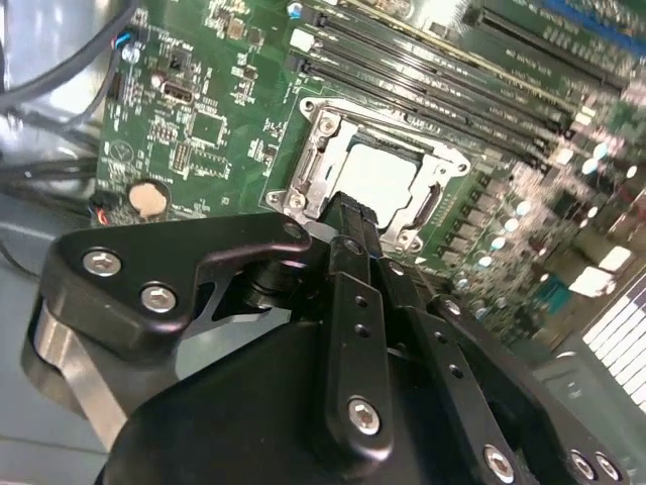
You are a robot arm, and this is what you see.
- Find the distance between point (75,363) and the camera. (in centimeters) Tell me briefly.
- 6.9 cm.
- Can you tell how far point (568,429) is from the camera, in centimeters? Tell me briefly.
- Looks like 8.8 cm.
- Depth estimate for point (637,154), please. (in centimeters) Tell me briefly.
- Around 23.4 cm.
